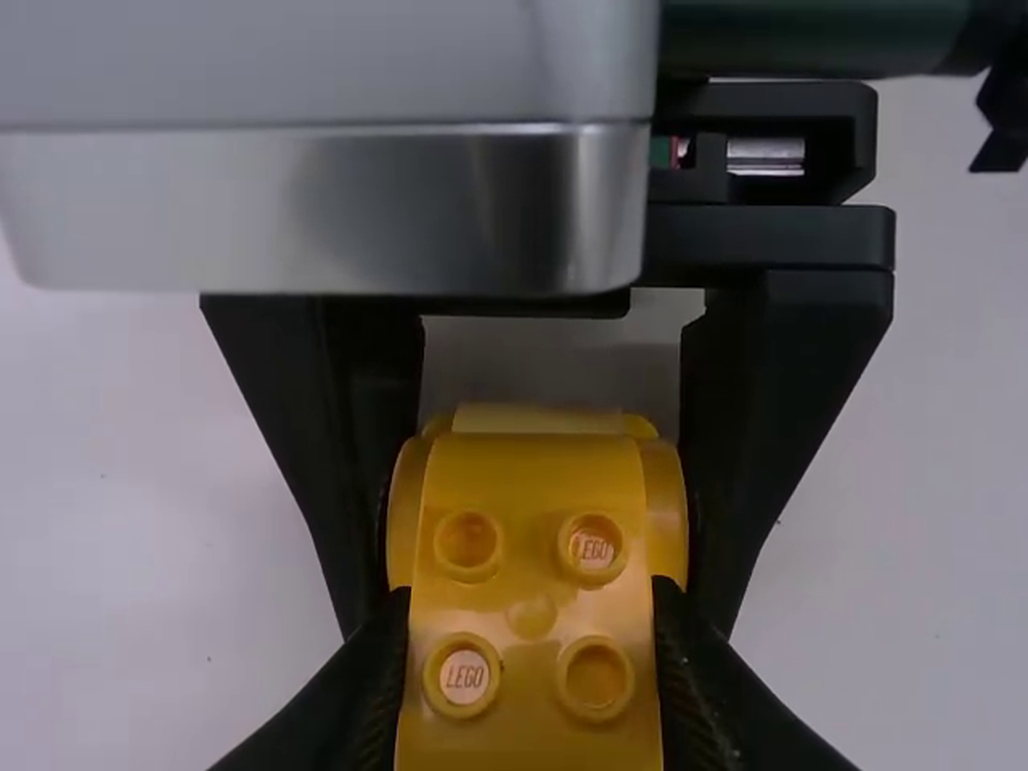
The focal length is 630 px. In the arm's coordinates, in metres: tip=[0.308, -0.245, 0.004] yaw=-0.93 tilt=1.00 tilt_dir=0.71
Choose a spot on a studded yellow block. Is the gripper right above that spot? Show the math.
Studded yellow block: pixel (530, 603)
Spot straight below the gripper: (530, 619)
Offset right in the image ≈ 0.001 m
Offset up in the image ≈ -0.001 m
Image right, in the arm's axes = (cos(yaw), sin(yaw)) = (cos(-0.93), sin(-0.93)) = (0.598, -0.802)
Image up, in the arm's axes = (-sin(yaw), cos(yaw)) = (0.802, 0.598)
Move = offset right · image right + offset up · image up = 0.001 · (0.598, -0.802) + (-0.001) · (0.802, 0.598) = (0.000, -0.001) m
Target = tip + move = (0.308, -0.245) + (0.000, -0.001) = (0.308, -0.246) m
Distance to move = √(0.000² + (-0.001)²) = 0.001 m
Lined up (within 0.02 m)? 0.001 < 0.02, so yes
